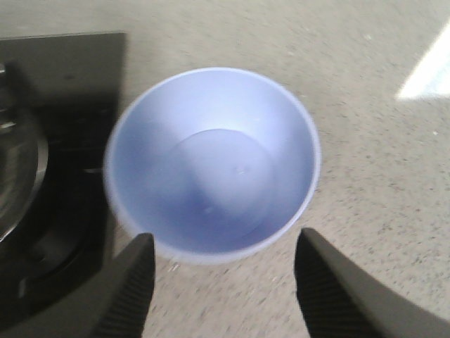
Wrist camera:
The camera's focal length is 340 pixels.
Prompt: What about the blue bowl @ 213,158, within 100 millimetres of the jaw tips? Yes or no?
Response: No.

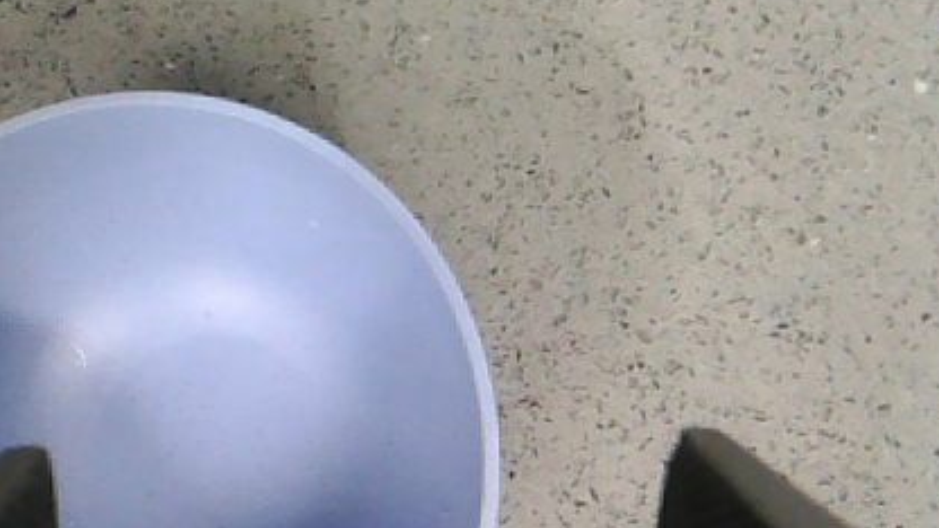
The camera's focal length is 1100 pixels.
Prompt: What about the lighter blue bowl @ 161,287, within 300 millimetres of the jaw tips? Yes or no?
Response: Yes.

